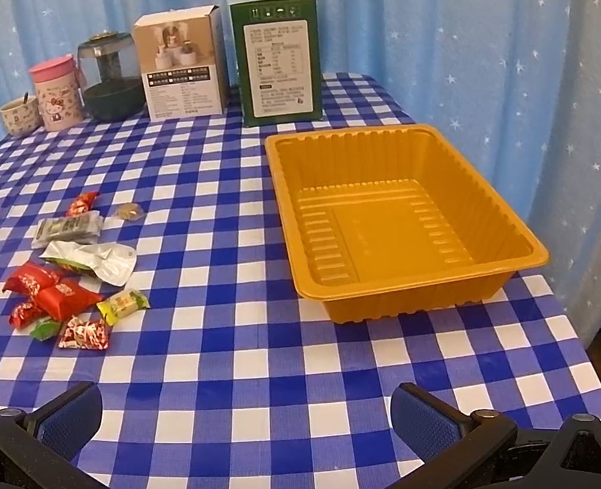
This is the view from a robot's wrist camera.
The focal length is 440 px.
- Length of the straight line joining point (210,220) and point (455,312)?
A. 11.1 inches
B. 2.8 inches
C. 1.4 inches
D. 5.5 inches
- A. 11.1 inches
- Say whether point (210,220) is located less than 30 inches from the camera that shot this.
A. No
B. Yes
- B. Yes
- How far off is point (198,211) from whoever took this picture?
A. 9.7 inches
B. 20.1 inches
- B. 20.1 inches
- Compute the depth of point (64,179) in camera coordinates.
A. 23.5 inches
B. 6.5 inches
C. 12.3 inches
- A. 23.5 inches
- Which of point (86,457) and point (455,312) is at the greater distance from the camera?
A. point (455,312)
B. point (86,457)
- A. point (455,312)
